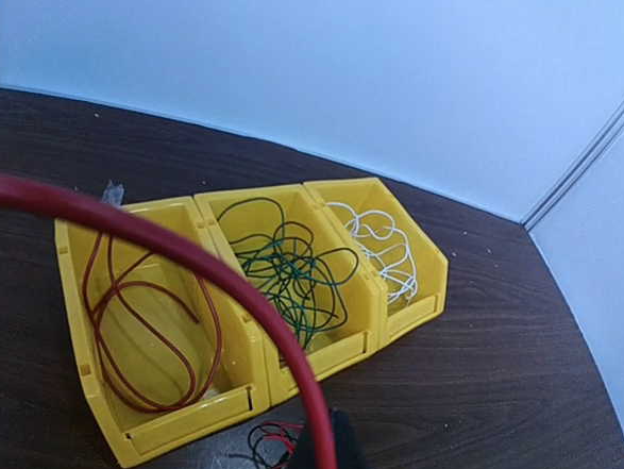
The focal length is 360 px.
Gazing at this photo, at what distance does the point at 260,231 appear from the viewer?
363 millimetres

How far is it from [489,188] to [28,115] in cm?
85.7

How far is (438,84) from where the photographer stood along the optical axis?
52.9cm

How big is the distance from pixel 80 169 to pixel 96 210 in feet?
1.344

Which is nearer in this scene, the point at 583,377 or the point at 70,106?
the point at 70,106

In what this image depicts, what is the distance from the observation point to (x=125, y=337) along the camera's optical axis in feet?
0.862

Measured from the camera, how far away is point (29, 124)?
0.367 metres

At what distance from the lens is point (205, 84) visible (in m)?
0.497

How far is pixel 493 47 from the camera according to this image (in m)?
0.479

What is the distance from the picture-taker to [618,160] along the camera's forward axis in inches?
22.79

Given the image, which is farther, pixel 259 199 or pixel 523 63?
pixel 523 63

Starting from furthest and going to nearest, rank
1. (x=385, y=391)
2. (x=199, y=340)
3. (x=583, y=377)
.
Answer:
1. (x=583, y=377)
2. (x=385, y=391)
3. (x=199, y=340)

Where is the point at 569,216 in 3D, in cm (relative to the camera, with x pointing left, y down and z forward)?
(-60.7, -4.5, 69.4)

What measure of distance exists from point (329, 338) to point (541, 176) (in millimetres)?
660

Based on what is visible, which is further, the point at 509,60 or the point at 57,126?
the point at 509,60

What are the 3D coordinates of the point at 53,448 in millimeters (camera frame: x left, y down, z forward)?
(188, 152, 180)

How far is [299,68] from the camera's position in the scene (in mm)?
495

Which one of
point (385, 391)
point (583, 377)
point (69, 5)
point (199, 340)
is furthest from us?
point (583, 377)

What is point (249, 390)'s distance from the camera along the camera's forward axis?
0.770ft

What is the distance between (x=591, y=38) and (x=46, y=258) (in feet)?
2.865

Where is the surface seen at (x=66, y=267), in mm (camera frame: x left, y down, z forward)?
(167, 22, 203)

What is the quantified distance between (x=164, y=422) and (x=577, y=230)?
2.820ft

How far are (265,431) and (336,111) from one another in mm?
471
